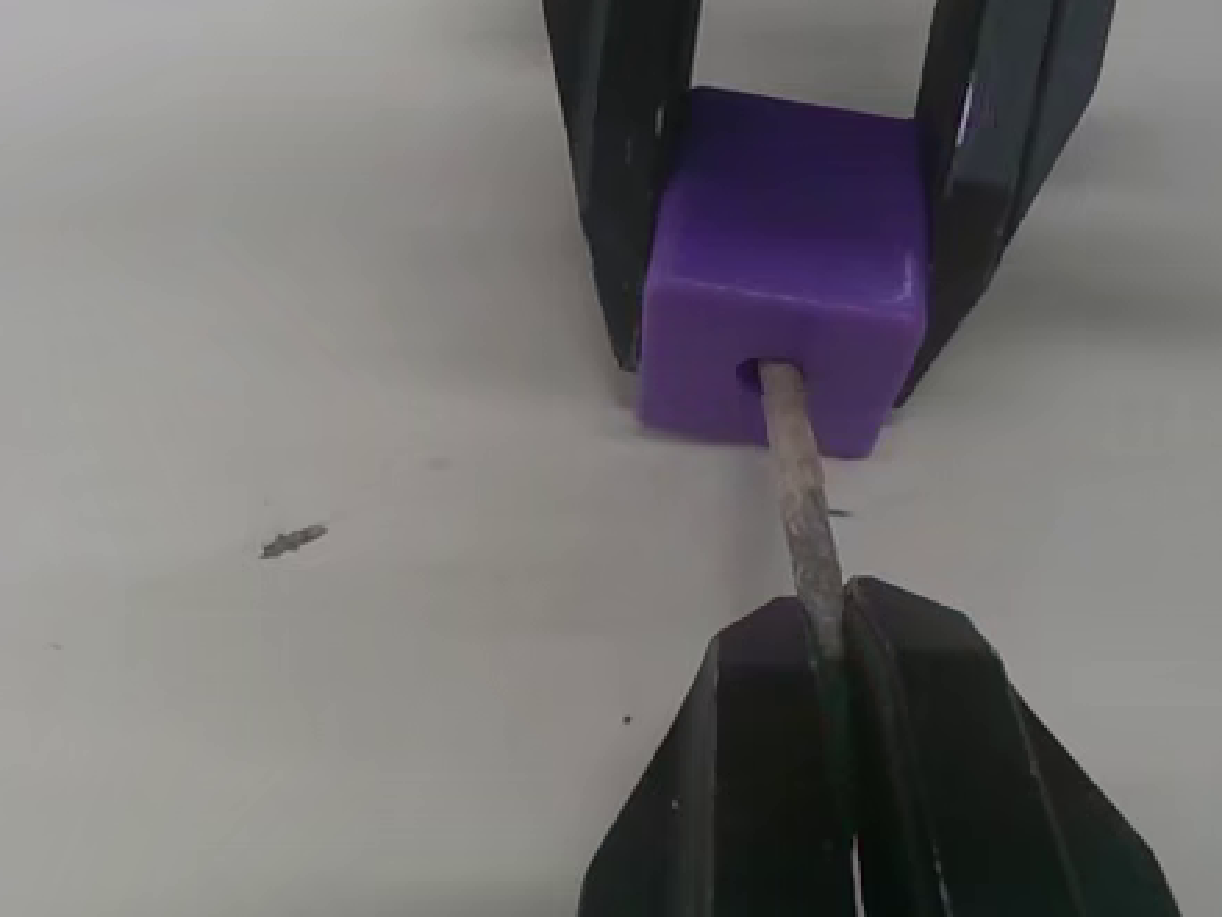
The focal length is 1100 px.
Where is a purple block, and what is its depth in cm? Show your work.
Location: (790, 257)
Opposite edges: (653, 254), (922, 297)
Size in the image = sqrt((922 - 653)**2 + (297 - 254)**2) = 272 px
True size ~ 2.8 cm
Depth = focal length * true size / size in the image = 1100 * 2.8 / 272 = 11.3 cm
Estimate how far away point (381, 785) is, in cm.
11.1
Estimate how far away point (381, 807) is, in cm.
10.9
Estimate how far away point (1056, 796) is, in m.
0.069
